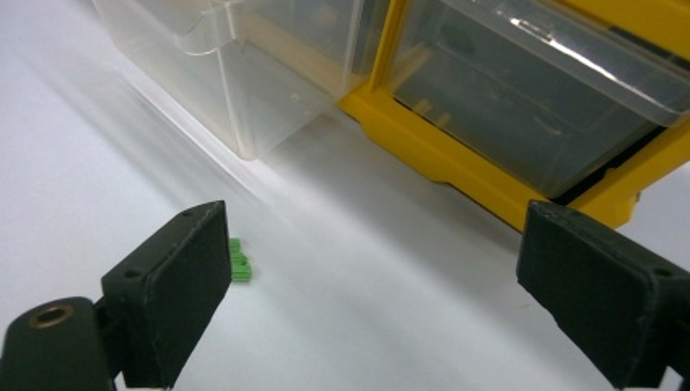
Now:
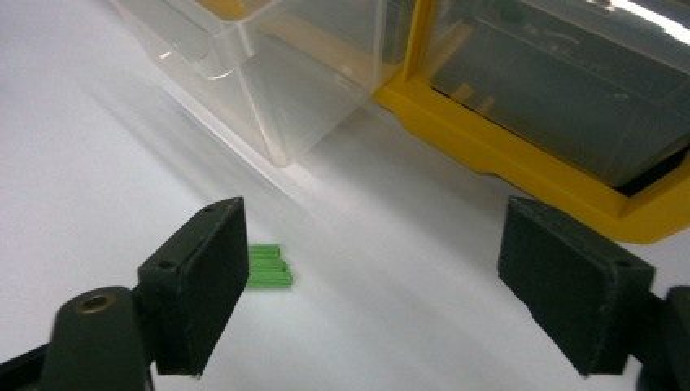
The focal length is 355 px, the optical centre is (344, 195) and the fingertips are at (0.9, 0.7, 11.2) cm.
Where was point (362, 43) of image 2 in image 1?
[332, 54]
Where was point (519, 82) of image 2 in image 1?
[473, 101]
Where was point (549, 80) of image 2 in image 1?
[497, 103]
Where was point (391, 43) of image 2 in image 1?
[360, 56]
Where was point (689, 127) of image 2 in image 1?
[607, 149]
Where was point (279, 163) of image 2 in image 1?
[245, 156]
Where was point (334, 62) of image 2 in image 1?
[303, 69]
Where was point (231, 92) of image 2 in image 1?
[210, 73]
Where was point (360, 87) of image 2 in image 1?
[327, 93]
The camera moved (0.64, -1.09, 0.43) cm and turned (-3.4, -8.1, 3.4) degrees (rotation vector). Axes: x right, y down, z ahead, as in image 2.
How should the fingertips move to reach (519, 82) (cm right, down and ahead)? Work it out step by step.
Match in image 1: (473, 101)
Lens distortion: small
With the camera's turn undone = (473, 101) rotated by (3.4, 8.1, -3.4) degrees = (529, 61)
Shift in y = 61 - 82 = -21 px
Pixels from centre = 61 - 195 = -134 px
Depth = (focal length · move down - pixels from centre · move ahead) / shift = (355 · (-1.09) - (-134) · 0.43) / (-21) = (-386.95 - (-57.62)) / (-21) = -329.33 / (-21) = 15.7 cm
Right of the camera = (x - centre x) · depth / focal length = (519 - 344) · 15.7 / 355 = 7.7 cm
Down from the camera = (y - centre y) · depth / focal length = (82 - 195) · 15.7 / 355 = -5.0 cm
From the fingertips = (right, down, depth) - fingertips = (7.7, -5.0, 15.7) - (0.9, 0.7, 11.2) = (6.8, -5.7, 4.5) cm
Between the fingers? no
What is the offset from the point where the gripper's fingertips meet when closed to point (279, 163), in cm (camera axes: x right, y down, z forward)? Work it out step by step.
Match in image 1: (245, 156)
Lens distortion: small
With the camera's turn undone = (245, 156) rotated by (3.4, 8.1, -3.4) degrees = (294, 140)
Shift in y = 140 - 163 = -23 px
Pixels from centre = 140 - 195 = -55 px
Depth = (focal length · move down - pixels from centre · move ahead) / shift = (355 · (-1.09) - (-55) · 0.43) / (-23) = (-386.95 - (-23.65)) / (-23) = -363.3 / (-23) = 15.8 cm
Right of the camera = (x - centre x) · depth / focal length = (279 - 344) · 15.8 / 355 = -2.9 cm
Down from the camera = (y - centre y) · depth / focal length = (163 - 195) · 15.8 / 355 = -1.4 cm
From the fingertips = (right, down, depth) - fingertips = (-2.9, -1.4, 15.8) - (0.9, 0.7, 11.2) = (-3.8, -2.1, 4.6) cm
Between the fingers? no
